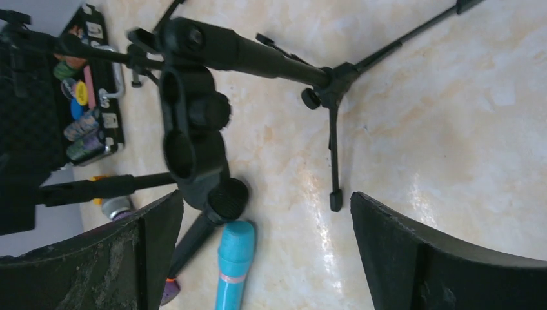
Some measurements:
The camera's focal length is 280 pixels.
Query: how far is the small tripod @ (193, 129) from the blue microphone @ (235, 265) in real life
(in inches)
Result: Around 10.1 inches.
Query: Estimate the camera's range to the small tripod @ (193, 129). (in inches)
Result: Looks like 4.9 inches.
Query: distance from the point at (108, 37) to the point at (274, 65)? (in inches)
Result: Roughly 22.0 inches in a straight line.
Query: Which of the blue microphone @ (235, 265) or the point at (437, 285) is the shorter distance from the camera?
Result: The point at (437, 285) is in front.
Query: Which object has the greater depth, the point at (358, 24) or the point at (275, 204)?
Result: The point at (275, 204) is farther.
